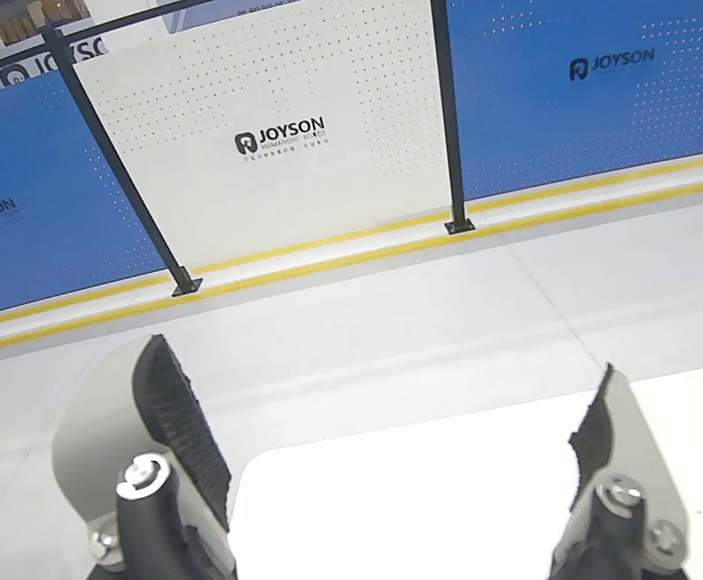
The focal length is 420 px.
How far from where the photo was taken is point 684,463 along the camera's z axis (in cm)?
32.9

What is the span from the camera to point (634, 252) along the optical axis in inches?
63.14

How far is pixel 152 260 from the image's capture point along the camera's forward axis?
7.336 ft

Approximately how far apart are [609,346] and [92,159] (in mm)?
2173

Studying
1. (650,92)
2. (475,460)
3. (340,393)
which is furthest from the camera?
(650,92)

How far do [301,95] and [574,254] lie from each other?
1298 mm

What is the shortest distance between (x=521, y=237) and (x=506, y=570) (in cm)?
177.1

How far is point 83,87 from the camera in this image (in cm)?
184.0

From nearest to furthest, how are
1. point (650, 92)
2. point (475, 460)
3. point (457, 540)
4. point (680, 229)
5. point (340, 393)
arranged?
1. point (457, 540)
2. point (475, 460)
3. point (340, 393)
4. point (680, 229)
5. point (650, 92)

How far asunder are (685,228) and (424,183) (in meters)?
1.16

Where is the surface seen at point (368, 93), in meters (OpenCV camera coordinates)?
(0.076, -0.806, 1.868)

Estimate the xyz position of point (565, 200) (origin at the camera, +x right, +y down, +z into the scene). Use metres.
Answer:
(1.046, -0.446, 2.036)

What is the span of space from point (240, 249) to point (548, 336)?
152.1cm

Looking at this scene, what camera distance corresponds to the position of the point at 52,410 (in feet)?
5.70

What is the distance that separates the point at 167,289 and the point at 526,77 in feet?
6.39

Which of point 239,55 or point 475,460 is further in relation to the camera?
point 239,55

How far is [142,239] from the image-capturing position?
2174 millimetres

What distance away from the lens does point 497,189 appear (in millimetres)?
2057

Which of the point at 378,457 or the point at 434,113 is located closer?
the point at 378,457

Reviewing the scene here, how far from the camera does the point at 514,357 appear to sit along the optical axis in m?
1.32

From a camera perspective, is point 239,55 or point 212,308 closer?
point 239,55

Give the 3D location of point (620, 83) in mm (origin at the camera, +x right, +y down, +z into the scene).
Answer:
(1183, -921, 1837)

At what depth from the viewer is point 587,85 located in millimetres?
1842
